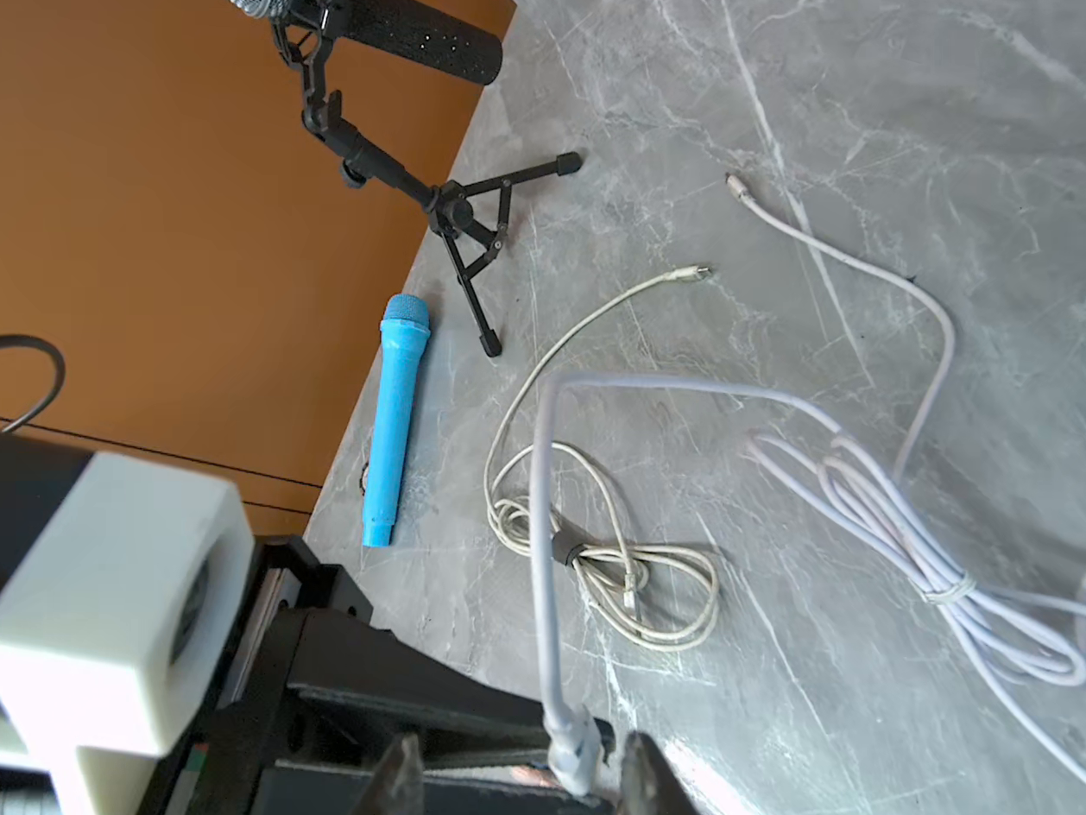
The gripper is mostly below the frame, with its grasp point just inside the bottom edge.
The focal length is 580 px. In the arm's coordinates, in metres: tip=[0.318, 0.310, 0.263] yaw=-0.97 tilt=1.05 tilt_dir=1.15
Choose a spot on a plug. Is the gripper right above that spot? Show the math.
Plug: at (571, 749)
Where the gripper would land: (897, 711)
Gap right in the picture ≈ -0.023 m
Gap up in the picture ≈ -0.002 m
Picture right, in the arm's axes = (cos(yaw), sin(yaw)) = (cos(-0.97), sin(-0.97)) = (0.565, -0.825)
Picture up, in the arm's axes = (-sin(yaw), cos(yaw)) = (0.825, 0.565)
Move = gap right · picture right + gap up · picture up = -0.023 · (0.565, -0.825) + (-0.002) · (0.825, 0.565) = (-0.015, 0.018) m
New position = tip + move = (0.318, 0.310) + (-0.015, 0.018) = (0.303, 0.328) m
Length of the move = √((-0.015)² + 0.018²) = 0.023 m
Lined up (within 0.02 m)? 0.023 ≥ 0.02, so no
